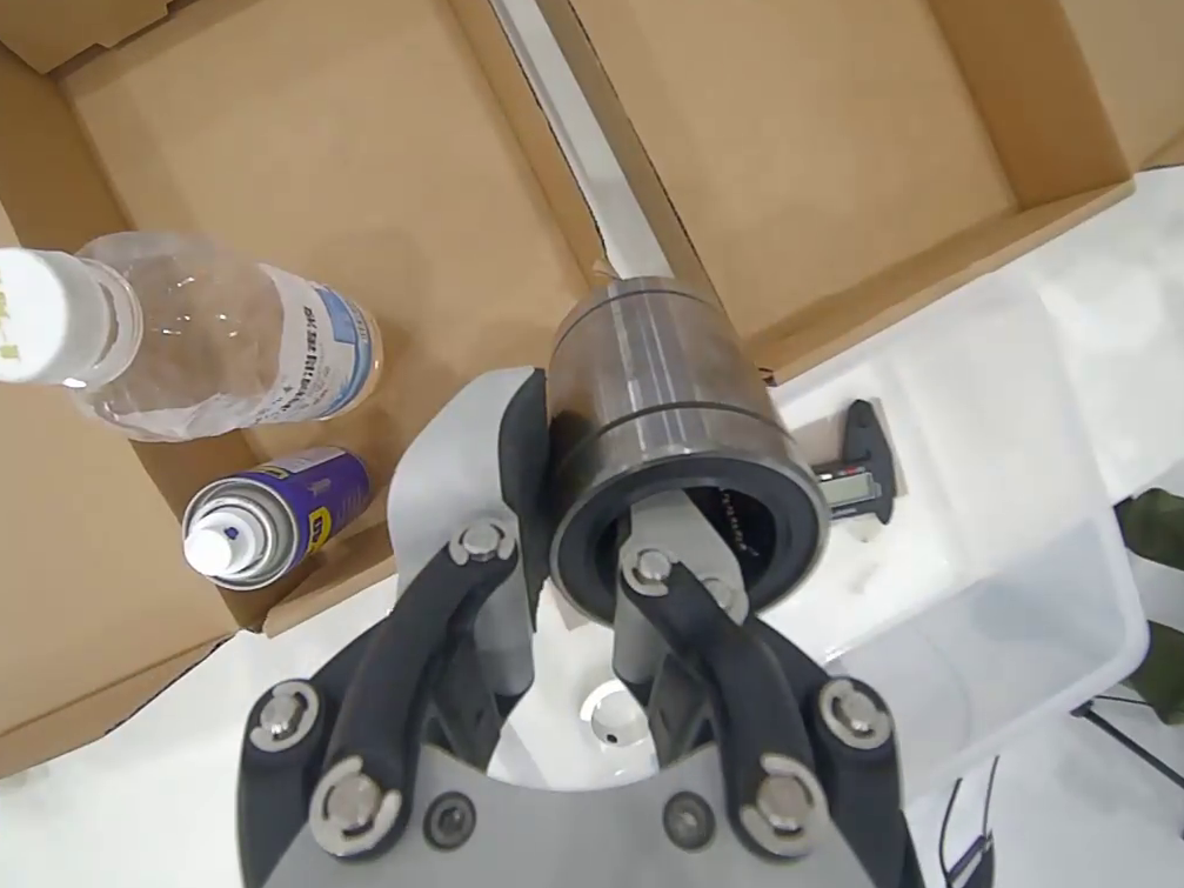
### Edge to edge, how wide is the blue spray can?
4.1 centimeters

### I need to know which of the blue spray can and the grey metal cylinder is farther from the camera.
The blue spray can

